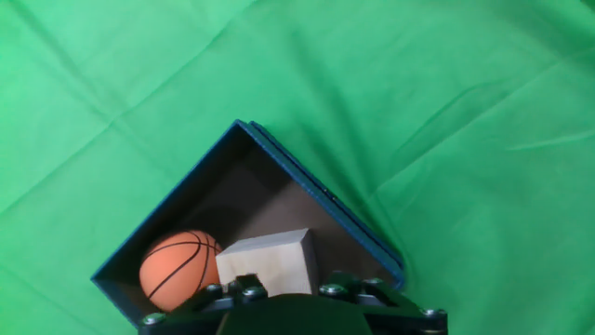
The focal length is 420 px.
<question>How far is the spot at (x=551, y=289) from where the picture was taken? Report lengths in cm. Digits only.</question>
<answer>31.6</answer>
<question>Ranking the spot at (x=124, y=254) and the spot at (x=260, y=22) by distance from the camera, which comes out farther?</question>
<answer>spot at (x=260, y=22)</answer>
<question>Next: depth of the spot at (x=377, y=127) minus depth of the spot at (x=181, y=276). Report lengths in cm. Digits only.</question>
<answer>5.0</answer>
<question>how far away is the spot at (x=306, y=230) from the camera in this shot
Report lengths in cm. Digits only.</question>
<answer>32.1</answer>
